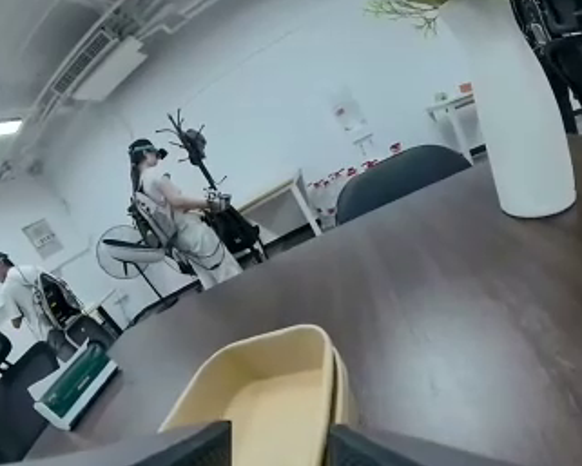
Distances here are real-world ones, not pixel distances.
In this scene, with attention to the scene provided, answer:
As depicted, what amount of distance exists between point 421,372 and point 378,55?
10.831 feet

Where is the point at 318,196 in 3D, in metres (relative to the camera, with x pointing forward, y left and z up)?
(3.042, -0.298, 0.401)

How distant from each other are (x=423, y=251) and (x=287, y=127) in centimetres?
296.2

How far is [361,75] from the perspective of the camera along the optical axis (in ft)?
9.065

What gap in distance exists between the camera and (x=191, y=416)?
142 mm

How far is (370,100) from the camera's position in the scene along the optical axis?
2.818 meters

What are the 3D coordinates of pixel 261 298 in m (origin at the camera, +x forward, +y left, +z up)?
(0.411, 0.045, -0.100)

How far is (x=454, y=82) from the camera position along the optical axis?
262.3cm

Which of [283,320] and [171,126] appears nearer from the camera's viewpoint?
[283,320]

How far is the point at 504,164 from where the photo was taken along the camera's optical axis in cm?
25.8

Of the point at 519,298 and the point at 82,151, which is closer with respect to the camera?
the point at 519,298

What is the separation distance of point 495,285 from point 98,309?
340.5cm

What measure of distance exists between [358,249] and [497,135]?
0.231m

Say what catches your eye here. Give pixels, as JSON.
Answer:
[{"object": "container", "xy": [261, 430]}]

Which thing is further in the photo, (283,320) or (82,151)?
(82,151)

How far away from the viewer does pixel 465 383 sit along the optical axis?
0.140 meters

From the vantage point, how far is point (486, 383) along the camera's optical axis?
0.431ft

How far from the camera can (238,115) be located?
304.7 centimetres
